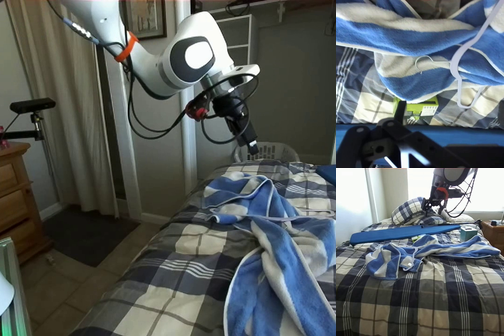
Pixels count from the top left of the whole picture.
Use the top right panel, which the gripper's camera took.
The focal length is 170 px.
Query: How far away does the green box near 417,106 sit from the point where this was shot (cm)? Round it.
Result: Around 52 cm.
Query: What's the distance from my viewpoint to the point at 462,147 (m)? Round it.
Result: That's 0.10 m.
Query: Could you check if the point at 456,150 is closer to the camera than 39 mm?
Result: Nope.
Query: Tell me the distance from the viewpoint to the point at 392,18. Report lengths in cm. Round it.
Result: Depth: 35 cm.
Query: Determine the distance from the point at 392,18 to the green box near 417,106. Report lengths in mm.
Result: Just about 268 mm.
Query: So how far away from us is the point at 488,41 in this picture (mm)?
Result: Its depth is about 412 mm.
